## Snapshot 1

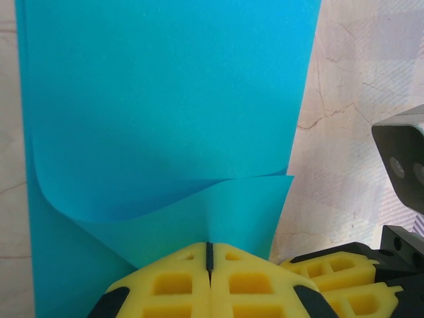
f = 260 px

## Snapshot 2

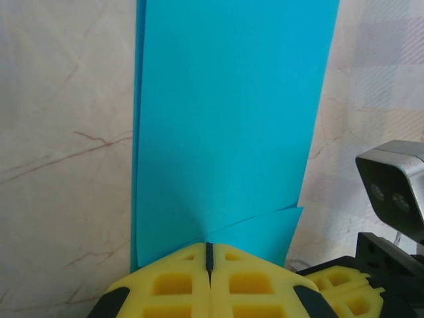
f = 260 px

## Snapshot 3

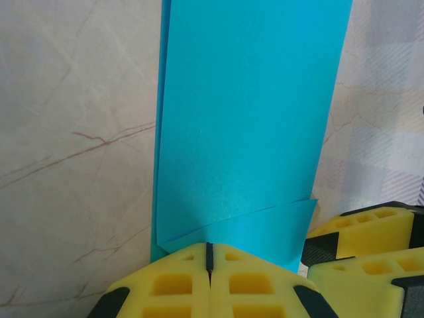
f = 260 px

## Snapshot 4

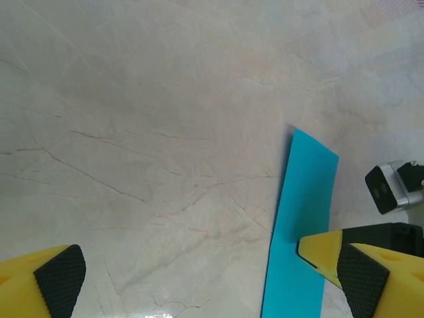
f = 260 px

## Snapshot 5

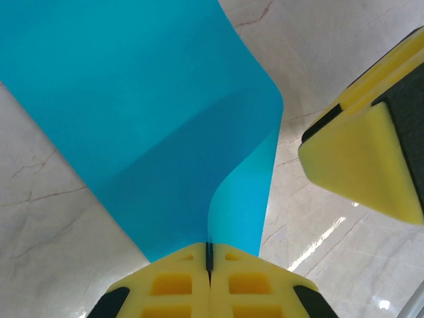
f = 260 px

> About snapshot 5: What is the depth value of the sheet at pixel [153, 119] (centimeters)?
11
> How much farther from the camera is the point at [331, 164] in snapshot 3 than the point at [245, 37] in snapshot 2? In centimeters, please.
7
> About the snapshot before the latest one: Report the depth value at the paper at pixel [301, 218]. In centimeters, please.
25
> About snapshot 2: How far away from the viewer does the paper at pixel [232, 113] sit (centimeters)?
9
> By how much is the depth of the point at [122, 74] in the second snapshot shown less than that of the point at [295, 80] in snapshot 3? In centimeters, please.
5
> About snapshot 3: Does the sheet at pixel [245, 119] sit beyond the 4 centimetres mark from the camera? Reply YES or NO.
YES
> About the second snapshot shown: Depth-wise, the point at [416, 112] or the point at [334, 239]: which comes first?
point at [334, 239]
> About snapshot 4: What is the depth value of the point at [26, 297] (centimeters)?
7
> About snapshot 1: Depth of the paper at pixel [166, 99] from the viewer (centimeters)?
7
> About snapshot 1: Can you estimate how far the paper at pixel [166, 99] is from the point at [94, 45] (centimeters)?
2
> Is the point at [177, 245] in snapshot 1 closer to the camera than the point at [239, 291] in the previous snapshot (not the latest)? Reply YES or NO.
YES
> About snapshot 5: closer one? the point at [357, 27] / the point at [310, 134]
point at [310, 134]
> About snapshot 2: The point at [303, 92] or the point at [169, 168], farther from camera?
point at [303, 92]
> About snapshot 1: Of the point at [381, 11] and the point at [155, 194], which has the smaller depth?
point at [155, 194]
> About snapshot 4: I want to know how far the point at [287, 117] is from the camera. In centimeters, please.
24
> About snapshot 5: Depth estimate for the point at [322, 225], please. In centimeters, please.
16
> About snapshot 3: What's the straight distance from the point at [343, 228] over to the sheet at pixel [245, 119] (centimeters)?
10
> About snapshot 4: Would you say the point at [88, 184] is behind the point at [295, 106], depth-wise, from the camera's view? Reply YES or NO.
NO
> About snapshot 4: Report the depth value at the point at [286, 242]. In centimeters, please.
23
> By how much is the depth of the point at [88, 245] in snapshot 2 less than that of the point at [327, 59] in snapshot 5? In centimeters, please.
9
